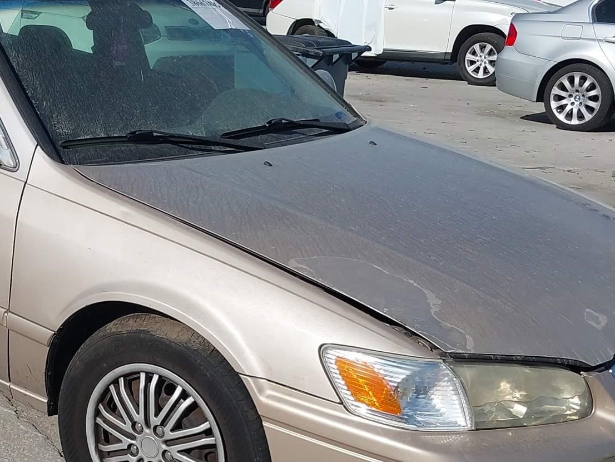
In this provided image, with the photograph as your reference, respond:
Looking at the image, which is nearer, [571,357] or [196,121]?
[571,357]

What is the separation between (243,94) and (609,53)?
826 cm

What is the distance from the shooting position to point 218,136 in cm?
382

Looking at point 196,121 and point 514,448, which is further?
point 196,121

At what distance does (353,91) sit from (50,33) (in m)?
11.1

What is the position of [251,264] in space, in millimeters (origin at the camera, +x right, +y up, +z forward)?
(-148, -87, 3002)

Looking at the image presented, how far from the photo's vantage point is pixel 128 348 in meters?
3.09

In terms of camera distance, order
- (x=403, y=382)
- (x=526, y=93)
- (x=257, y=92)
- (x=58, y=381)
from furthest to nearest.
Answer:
(x=526, y=93)
(x=257, y=92)
(x=58, y=381)
(x=403, y=382)

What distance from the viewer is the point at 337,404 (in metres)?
2.81

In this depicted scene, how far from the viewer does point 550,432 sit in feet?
9.47

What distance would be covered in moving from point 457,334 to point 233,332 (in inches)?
22.0

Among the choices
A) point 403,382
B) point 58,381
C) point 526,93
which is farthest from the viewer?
point 526,93

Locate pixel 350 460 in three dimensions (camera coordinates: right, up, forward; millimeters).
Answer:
(103, -565, 2818)

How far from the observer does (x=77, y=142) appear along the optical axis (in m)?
3.48

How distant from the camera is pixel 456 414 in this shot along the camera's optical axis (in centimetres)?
281

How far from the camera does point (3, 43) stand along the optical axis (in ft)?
11.9

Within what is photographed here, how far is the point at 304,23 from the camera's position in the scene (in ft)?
55.0

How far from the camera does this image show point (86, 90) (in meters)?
3.68

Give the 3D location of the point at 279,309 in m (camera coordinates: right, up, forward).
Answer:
(-0.07, -0.20, 2.90)

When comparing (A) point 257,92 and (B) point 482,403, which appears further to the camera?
(A) point 257,92

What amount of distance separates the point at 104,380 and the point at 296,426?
0.63 meters

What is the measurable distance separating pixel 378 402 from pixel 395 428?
2.9 inches

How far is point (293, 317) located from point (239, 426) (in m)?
0.32
